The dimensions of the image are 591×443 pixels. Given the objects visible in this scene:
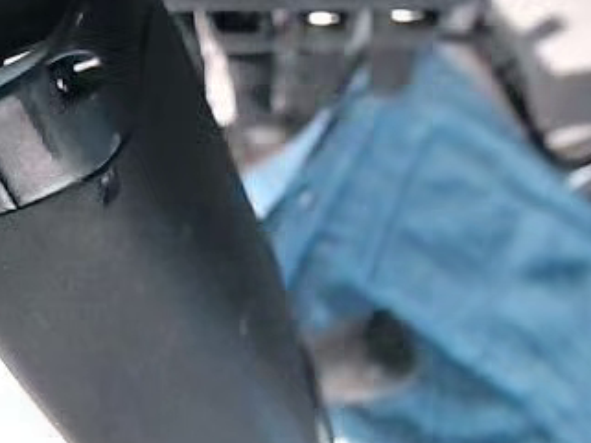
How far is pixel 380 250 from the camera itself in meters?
0.431

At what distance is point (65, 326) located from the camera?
6.3 centimetres

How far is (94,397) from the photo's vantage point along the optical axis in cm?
6.9

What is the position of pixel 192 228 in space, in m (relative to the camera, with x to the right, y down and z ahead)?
(-0.012, 0.001, 0.063)

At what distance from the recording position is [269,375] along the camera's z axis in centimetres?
7.6

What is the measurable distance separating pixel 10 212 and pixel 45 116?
0.011 metres

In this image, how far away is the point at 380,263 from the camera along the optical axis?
42.6 cm

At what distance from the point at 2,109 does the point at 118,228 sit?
0.054 feet

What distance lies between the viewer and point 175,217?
0.061 metres

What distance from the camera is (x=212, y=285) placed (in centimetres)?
6.7

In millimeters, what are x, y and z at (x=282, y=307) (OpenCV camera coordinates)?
(-2, 12, 78)

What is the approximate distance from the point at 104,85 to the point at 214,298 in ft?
0.093

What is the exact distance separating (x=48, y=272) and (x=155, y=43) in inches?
1.08

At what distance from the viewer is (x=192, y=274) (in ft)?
0.211

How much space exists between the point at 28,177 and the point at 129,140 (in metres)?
0.010

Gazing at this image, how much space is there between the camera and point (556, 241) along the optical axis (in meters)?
0.546

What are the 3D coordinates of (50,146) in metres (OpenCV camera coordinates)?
(-0.024, -0.007, 0.052)
